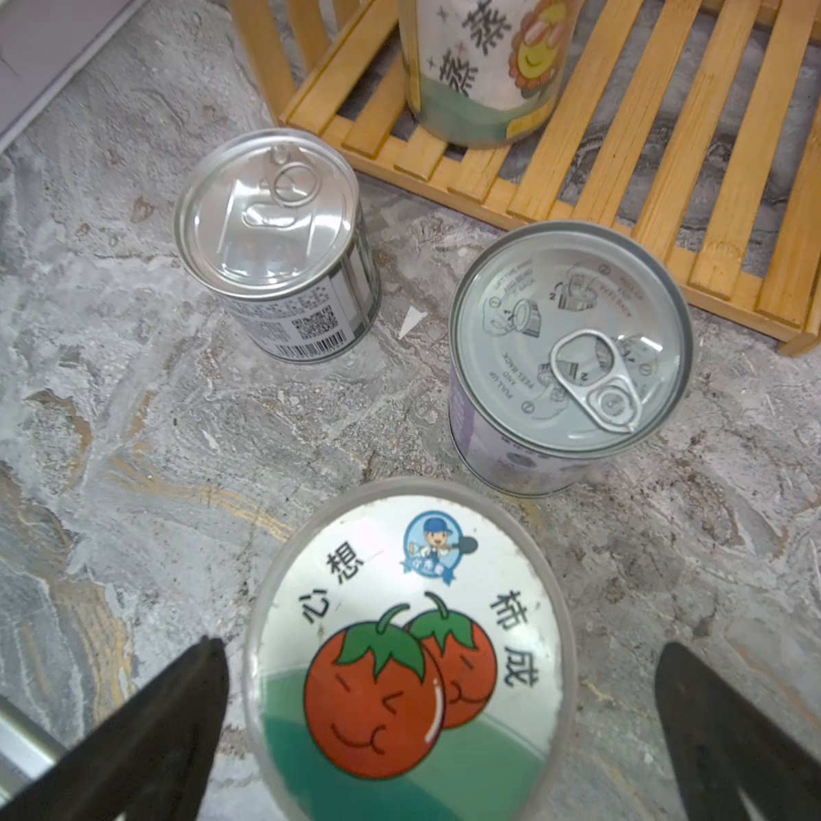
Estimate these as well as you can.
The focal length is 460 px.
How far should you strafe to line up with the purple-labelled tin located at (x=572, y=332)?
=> 1.6 inches right
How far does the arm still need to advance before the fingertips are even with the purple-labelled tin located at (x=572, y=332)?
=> 3.0 inches
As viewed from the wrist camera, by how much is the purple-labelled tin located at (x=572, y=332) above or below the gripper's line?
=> 1.7 inches up
